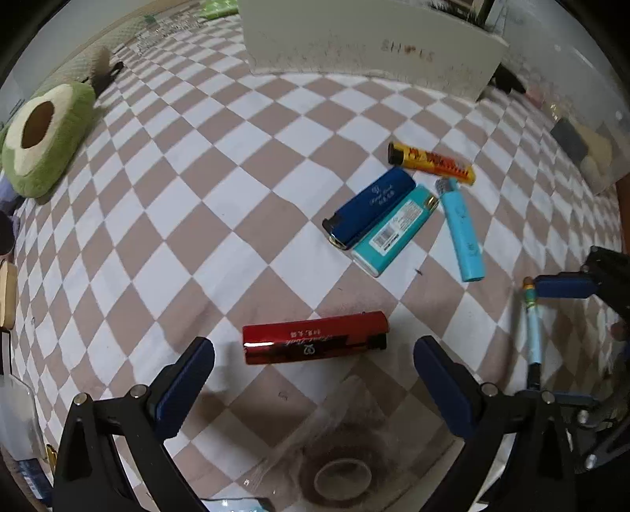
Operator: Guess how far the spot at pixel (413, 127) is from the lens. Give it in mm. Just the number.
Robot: 188
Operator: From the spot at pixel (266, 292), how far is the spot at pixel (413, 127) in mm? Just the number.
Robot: 200
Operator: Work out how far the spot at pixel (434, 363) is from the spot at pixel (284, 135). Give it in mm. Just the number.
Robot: 191
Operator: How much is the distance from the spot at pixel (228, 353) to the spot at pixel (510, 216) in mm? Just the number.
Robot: 249
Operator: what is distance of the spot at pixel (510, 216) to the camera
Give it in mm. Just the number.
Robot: 161
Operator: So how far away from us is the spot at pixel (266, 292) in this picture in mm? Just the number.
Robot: 140
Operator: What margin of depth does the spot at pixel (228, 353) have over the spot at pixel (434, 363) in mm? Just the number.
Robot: 44
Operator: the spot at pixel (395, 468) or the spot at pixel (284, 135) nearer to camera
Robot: spot at pixel (395, 468)
